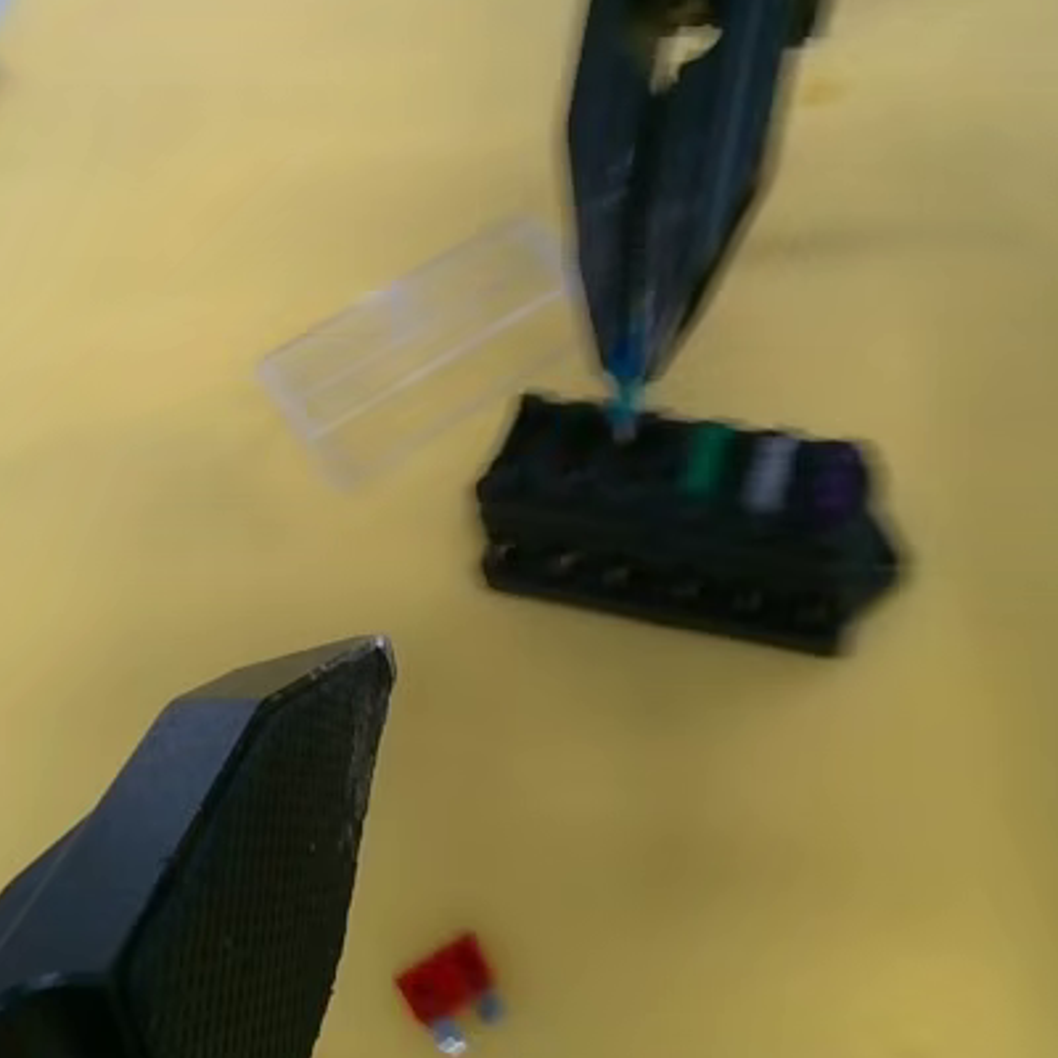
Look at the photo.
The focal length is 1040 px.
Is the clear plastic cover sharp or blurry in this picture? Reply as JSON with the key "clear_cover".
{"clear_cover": "blurry"}

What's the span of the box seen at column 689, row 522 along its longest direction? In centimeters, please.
Roughly 10.1 cm

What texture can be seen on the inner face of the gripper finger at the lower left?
It has a fine grid-like texture of small ridges.

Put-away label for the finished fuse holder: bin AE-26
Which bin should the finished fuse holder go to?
Bin AE-26

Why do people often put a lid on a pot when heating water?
A lid traps heat and steam, so the water boils faster and uses less energy.

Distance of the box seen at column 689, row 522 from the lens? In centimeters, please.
Roughly 22.5 cm

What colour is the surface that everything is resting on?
Yellow

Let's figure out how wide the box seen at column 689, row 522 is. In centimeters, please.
Roughly 4.8 cm

